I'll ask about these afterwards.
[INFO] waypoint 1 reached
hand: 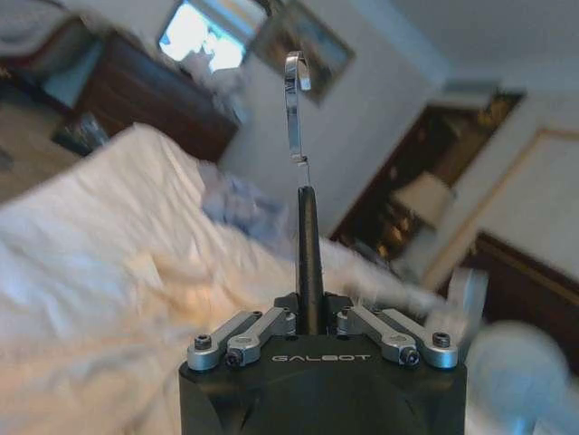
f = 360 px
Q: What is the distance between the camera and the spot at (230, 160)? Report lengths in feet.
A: 11.7
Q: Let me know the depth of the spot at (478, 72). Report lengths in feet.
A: 10.8
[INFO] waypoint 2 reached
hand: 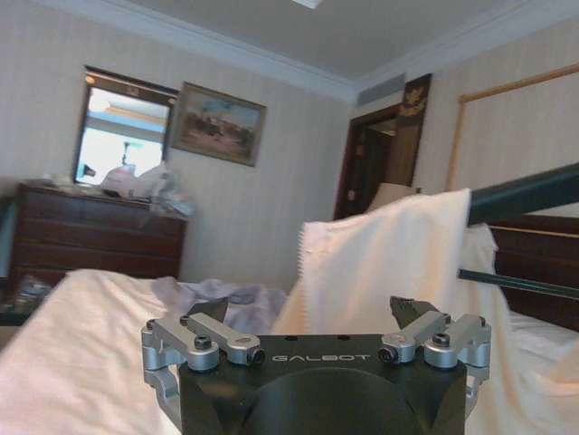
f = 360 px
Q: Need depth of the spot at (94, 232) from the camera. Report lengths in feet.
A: 8.6
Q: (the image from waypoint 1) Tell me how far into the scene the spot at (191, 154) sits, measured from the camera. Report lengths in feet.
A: 9.8
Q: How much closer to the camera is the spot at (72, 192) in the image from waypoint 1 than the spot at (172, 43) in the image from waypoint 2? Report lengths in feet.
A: 8.1
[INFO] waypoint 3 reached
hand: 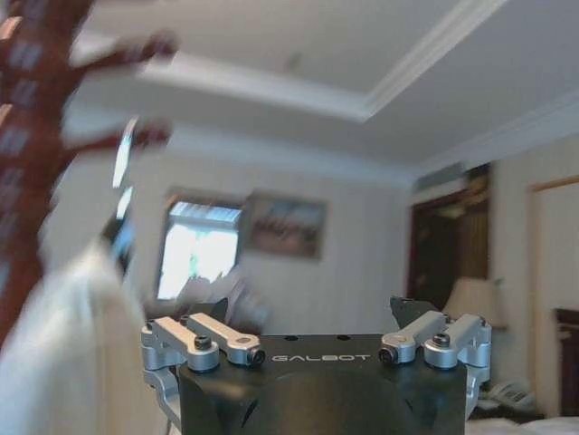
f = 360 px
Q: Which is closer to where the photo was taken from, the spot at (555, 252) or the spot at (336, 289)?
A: spot at (555, 252)
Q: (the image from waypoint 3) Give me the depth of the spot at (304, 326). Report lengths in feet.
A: 11.5
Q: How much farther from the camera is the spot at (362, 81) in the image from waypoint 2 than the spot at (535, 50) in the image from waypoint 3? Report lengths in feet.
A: 6.1
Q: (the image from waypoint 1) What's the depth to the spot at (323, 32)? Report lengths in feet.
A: 10.9
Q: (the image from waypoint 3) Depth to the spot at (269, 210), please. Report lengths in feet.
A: 11.6
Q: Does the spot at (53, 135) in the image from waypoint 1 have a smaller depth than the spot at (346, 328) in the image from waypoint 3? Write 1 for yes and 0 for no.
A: 1
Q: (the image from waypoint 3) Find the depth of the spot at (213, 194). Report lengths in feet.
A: 11.1
